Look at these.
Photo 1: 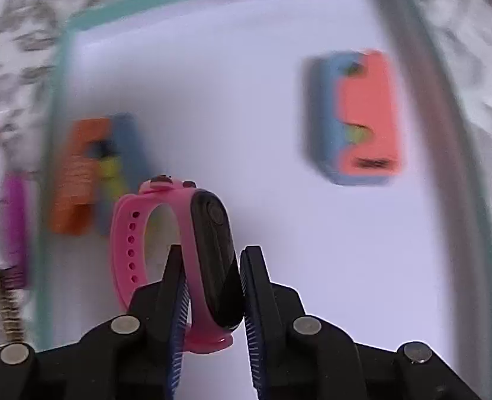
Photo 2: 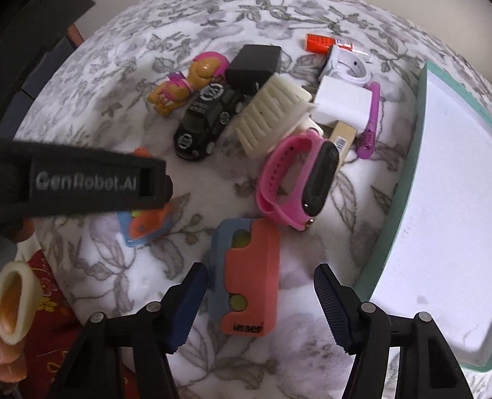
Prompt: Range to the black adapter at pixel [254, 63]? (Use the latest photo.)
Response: ~14.5 centimeters

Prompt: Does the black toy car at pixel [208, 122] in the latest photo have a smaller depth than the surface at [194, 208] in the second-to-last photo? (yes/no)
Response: No

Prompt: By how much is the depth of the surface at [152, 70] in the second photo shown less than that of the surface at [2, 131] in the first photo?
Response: 3.6 centimeters

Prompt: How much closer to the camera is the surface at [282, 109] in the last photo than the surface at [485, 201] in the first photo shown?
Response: 3.3 centimeters

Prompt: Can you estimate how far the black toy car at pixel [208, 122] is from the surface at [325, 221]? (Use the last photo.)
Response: ~10.7 centimeters

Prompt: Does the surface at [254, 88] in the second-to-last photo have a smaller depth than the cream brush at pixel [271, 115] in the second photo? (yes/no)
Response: No

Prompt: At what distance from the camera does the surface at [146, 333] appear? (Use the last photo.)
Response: ~5.6 centimeters

